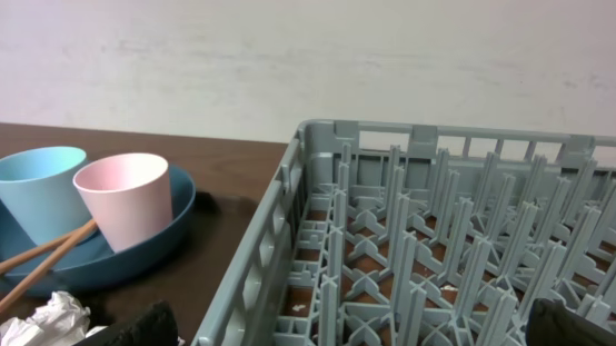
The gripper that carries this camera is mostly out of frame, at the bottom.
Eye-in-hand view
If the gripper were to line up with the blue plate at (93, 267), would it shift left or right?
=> left
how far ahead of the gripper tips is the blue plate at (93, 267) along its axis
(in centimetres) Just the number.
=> 16.1
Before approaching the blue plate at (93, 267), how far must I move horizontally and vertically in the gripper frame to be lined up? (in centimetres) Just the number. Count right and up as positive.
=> -19.8, -9.6
